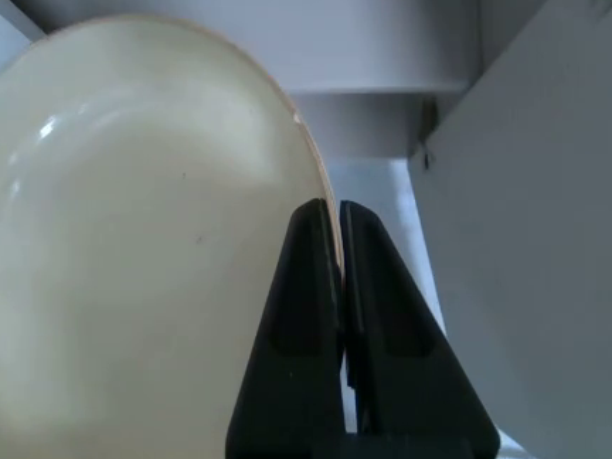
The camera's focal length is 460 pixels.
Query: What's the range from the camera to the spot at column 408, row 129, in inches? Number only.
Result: 31.5
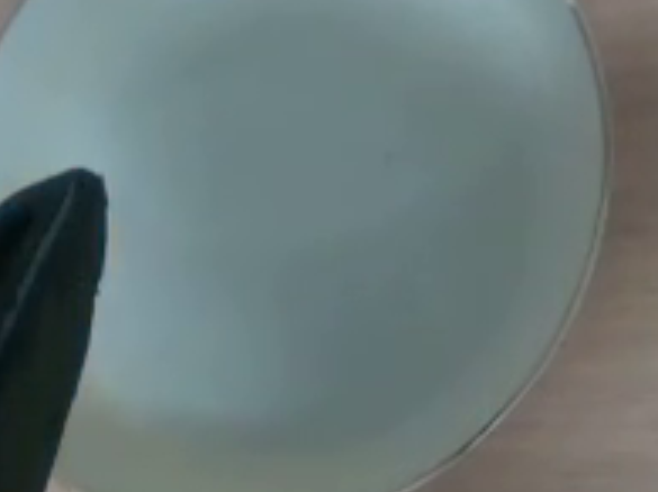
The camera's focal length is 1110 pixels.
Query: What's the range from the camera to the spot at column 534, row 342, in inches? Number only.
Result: 8.2
